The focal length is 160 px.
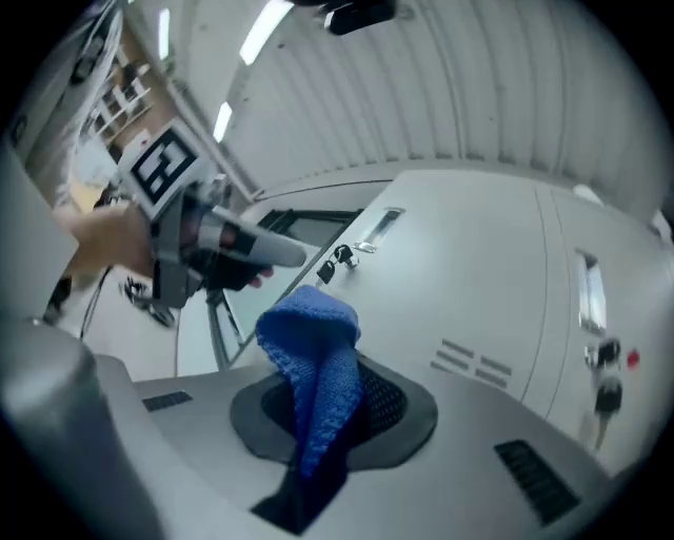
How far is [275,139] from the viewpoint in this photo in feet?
6.510

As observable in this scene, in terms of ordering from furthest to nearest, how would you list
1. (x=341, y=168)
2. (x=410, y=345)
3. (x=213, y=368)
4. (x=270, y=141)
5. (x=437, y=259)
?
(x=270, y=141) > (x=341, y=168) > (x=213, y=368) > (x=437, y=259) > (x=410, y=345)

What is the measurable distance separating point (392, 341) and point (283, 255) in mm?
133

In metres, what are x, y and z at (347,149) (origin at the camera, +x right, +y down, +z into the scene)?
(0.092, -1.321, 1.498)

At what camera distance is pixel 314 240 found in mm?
2057

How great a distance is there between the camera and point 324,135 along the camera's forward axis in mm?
1498

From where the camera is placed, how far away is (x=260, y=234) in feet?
0.445

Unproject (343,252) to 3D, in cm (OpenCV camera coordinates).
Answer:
(0.7, -2.2, 19.8)

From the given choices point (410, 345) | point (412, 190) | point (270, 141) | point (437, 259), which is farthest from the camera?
point (270, 141)

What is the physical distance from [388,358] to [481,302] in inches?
4.02

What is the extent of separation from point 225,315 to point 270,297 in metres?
1.301

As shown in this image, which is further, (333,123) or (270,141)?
(270,141)

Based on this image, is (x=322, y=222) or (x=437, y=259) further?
(x=322, y=222)

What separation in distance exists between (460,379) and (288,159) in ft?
9.806

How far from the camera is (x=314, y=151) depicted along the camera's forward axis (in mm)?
1791

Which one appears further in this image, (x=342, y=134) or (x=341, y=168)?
(x=341, y=168)

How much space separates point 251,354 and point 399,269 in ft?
0.788

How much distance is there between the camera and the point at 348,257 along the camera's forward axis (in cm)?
20.7

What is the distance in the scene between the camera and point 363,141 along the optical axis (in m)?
1.316

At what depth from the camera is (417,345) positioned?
12.4 centimetres

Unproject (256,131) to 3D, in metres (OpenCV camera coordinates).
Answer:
(-1.395, -2.355, 2.017)

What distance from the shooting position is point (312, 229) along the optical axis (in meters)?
2.295

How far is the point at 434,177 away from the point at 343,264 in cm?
26.8
